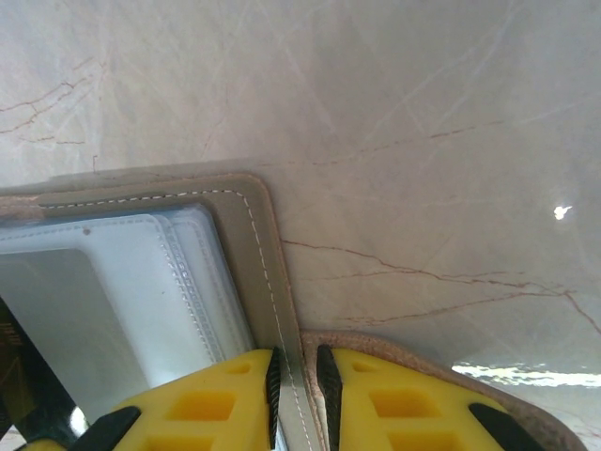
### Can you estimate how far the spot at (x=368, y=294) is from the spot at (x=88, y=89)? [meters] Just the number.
0.073

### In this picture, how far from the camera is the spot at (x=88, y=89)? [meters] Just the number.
0.077

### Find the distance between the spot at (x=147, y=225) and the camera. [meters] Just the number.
0.078

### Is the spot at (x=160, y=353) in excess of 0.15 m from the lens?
nope

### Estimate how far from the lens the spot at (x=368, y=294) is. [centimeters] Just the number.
8.0

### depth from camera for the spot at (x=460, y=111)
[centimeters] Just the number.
5.9

